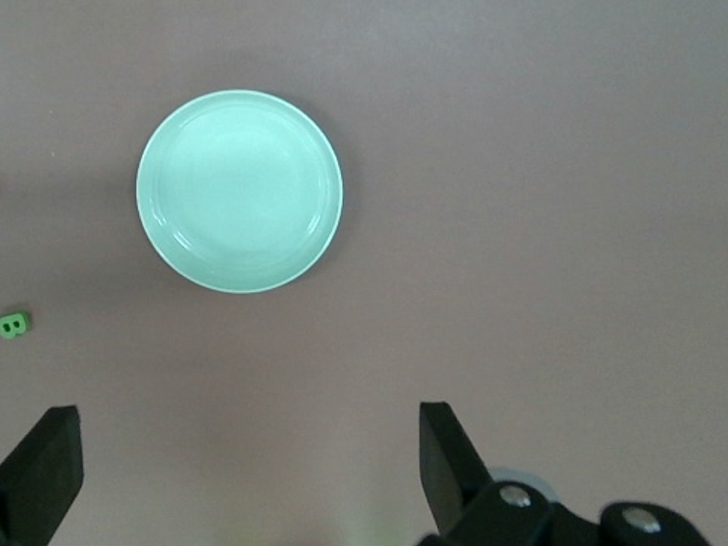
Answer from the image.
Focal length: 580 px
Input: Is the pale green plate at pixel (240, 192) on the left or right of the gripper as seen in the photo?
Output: left
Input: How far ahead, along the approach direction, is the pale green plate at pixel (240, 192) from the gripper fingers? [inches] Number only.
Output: 16.3
